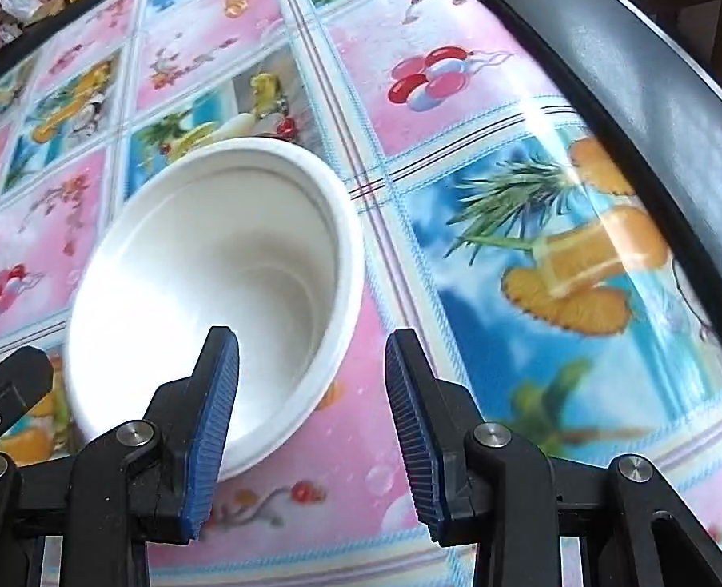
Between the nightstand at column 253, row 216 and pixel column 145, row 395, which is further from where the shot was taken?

not in view

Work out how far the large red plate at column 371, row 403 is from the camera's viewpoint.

no large red plate in view

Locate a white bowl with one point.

column 228, row 287

